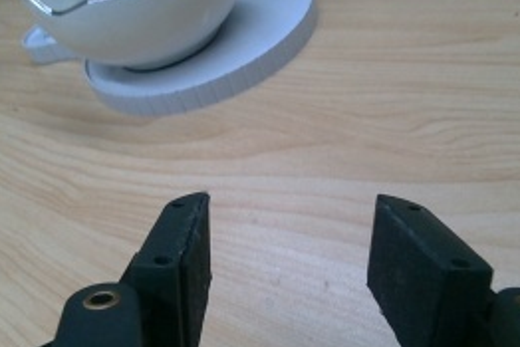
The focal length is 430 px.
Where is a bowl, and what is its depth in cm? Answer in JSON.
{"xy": [133, 14], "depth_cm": 22.0}
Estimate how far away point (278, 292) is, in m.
0.167
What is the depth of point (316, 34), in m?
0.273
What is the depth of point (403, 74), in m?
0.226
